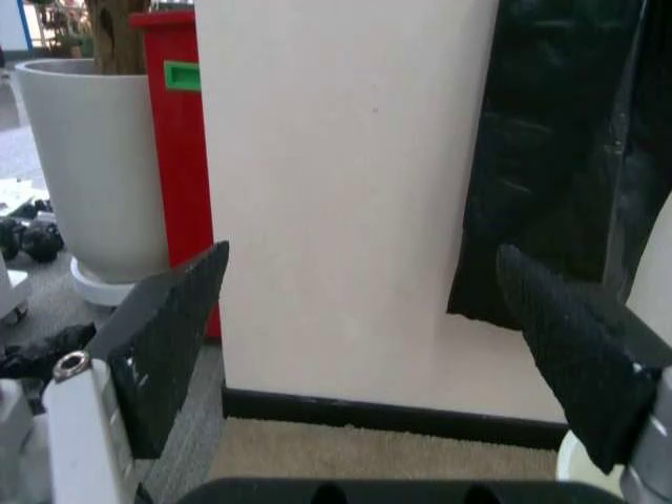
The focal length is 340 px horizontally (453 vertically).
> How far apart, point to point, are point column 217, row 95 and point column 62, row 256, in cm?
Straight line: 107.3 centimeters.
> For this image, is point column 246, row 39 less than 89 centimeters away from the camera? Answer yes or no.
Yes
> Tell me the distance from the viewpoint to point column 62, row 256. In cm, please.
Close to 121.8 centimeters.
